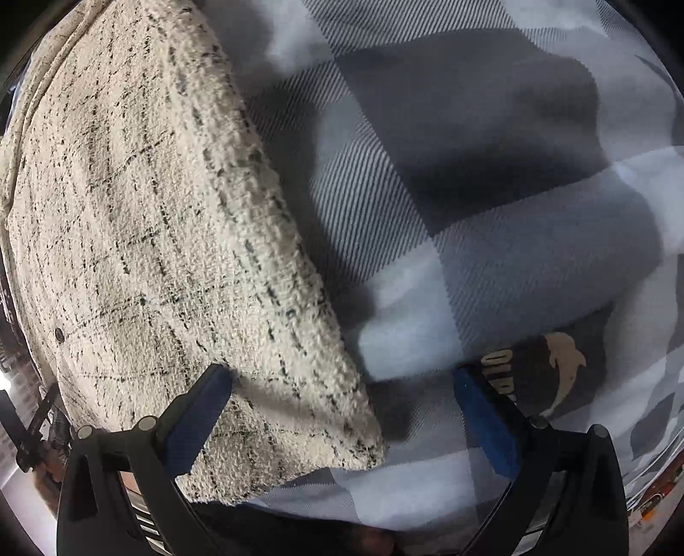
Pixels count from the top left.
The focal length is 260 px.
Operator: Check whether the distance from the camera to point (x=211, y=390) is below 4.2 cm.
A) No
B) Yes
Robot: A
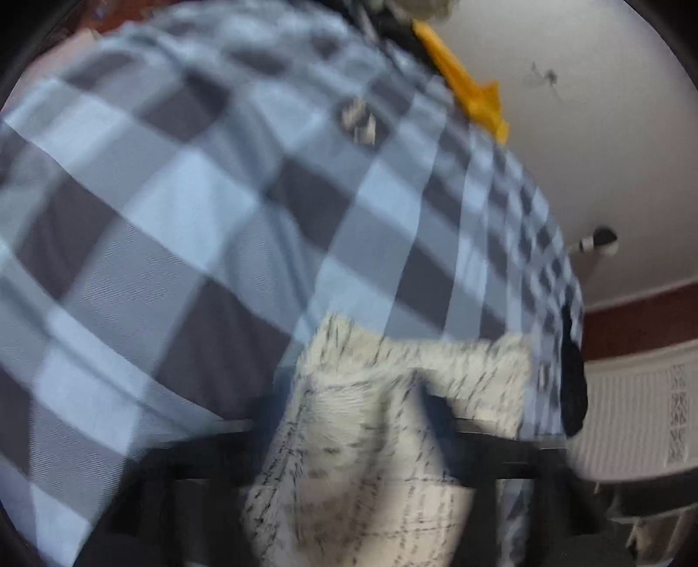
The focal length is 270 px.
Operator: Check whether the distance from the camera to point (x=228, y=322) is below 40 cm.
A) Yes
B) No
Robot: A
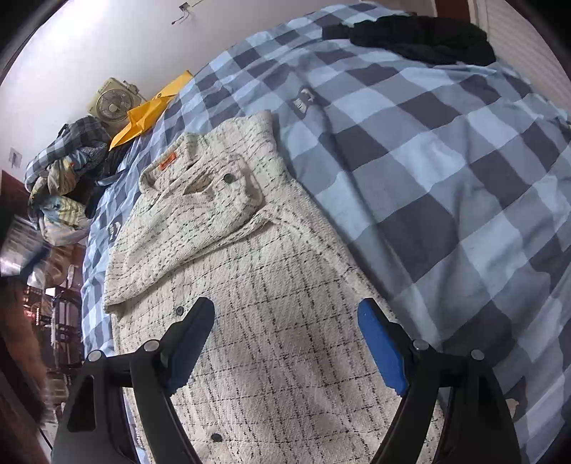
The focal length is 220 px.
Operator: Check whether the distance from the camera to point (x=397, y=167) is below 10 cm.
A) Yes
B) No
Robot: B
